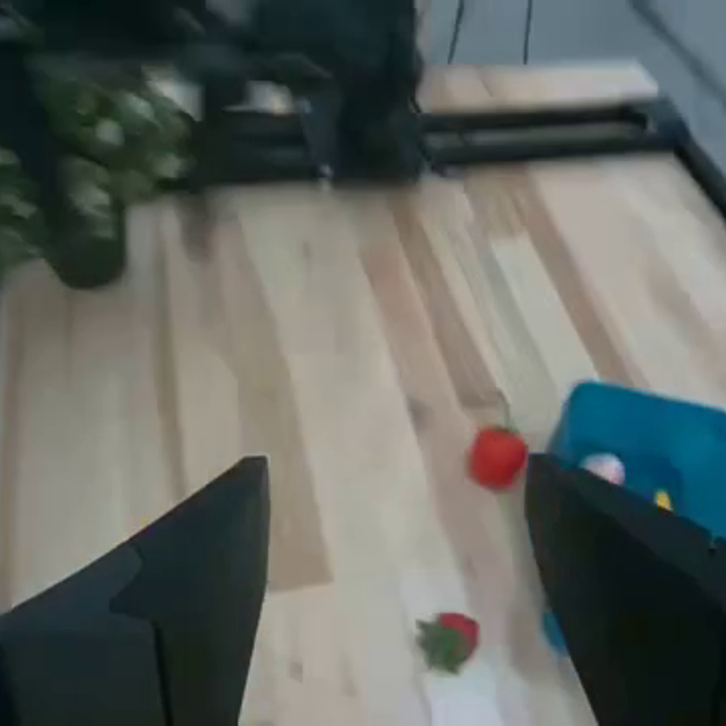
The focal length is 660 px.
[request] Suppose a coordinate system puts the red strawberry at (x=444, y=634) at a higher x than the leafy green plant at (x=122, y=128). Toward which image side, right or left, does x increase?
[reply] right
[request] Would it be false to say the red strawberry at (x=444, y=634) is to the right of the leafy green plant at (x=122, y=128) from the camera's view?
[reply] no
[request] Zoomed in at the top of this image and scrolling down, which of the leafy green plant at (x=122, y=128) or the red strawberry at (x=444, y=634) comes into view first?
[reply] the leafy green plant
